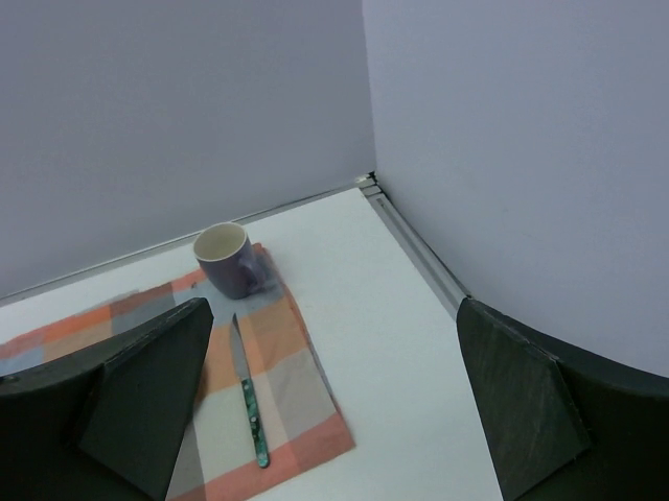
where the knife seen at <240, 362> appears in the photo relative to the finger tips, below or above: below
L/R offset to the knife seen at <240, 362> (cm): 12.3 to the left
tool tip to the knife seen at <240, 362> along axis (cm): 16.7
